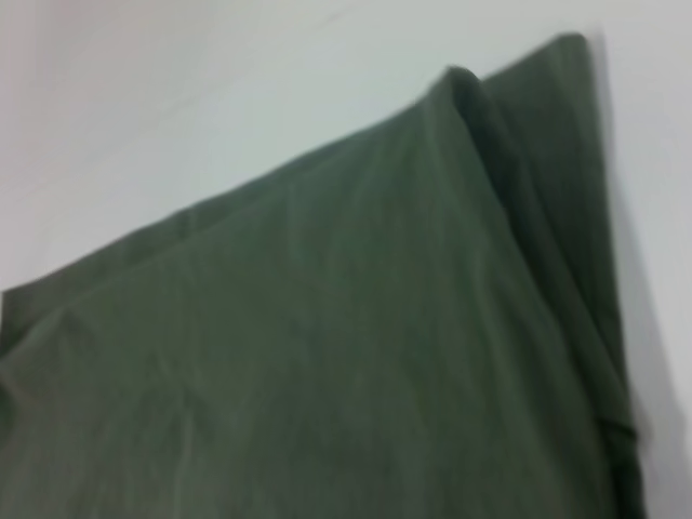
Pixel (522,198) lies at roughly 28 cm from the camera.
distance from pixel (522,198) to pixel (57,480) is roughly 35 cm
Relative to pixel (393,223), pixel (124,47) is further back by 30 cm.
